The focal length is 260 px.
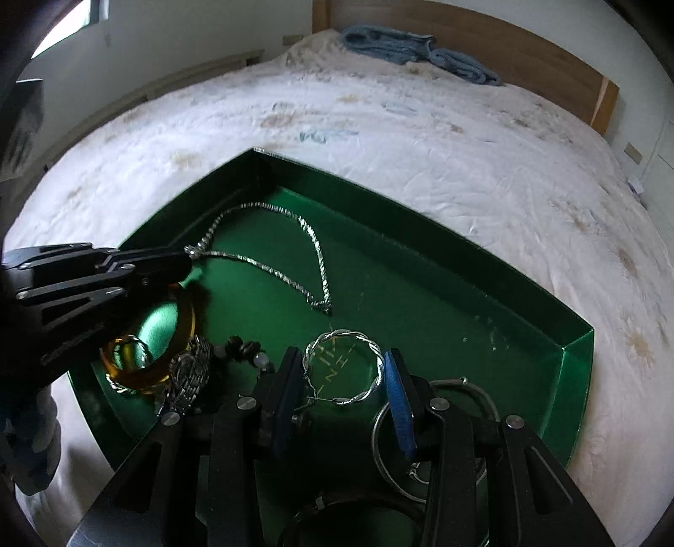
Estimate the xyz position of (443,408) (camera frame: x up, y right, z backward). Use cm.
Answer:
(-3.8, 3.1, -7.0)

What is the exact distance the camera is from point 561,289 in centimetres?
16.2

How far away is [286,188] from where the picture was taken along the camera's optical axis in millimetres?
203

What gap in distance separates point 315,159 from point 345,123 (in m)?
0.130

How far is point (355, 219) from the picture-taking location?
0.603 feet

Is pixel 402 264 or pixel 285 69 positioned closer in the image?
pixel 402 264

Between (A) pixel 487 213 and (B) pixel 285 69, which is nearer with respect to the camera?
(A) pixel 487 213

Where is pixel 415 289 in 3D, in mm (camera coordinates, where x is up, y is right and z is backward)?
(-2, 45, -158)

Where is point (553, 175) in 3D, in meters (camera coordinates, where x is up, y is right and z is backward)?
(0.192, 0.363, -0.307)

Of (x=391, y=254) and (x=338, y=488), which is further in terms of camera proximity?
(x=391, y=254)

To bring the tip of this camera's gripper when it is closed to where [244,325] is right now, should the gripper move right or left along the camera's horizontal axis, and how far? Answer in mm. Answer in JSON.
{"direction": "left", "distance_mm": 57}

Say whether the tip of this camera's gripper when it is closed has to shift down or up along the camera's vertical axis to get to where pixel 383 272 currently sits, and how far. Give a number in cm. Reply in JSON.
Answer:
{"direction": "up", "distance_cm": 4.6}

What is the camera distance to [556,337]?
0.133 meters

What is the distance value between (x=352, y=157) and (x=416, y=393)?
247 millimetres

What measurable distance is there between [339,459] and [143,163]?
43.1 cm

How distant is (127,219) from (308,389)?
24.9 centimetres

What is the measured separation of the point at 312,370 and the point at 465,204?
0.650 ft

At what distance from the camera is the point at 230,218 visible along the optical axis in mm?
190

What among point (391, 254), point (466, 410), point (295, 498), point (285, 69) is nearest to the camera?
point (295, 498)

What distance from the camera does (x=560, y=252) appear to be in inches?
7.45

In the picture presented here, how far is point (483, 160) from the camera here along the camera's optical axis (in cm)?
28.6

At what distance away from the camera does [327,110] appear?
36.1 centimetres

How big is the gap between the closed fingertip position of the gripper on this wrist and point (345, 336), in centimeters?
1.4

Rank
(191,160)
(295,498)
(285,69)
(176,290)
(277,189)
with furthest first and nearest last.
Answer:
(285,69), (191,160), (277,189), (176,290), (295,498)

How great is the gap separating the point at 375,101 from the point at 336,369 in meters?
0.511

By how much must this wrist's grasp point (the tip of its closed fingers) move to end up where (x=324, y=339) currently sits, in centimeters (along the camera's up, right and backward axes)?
(0.8, -1.1, -0.8)

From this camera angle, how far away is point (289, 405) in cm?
8.1
